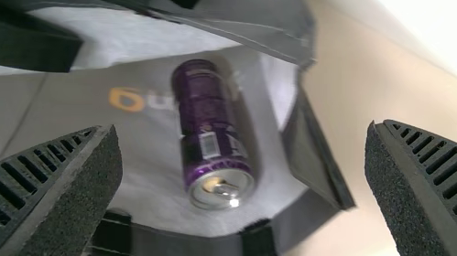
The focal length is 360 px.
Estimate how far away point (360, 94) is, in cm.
40.4
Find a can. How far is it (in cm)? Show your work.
Position in the image: (218, 177)
Edges: (182, 142), (235, 127)
Apparent span = sqrt((235 - 182)^2 + (142 - 127)^2) = 55 px
True span: about 4.7 cm
Distance = focal length * true span / apparent span = 360 * 4.7 / 55 = 30.8 cm
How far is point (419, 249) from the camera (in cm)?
7.6
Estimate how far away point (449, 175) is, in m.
0.09
